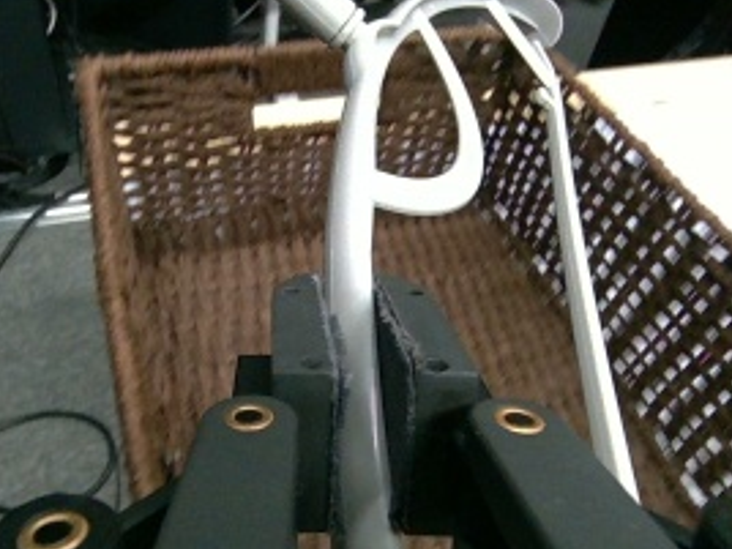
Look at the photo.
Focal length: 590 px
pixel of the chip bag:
not found
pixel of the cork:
not found
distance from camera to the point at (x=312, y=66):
33 centimetres
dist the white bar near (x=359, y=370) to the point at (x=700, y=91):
71 centimetres
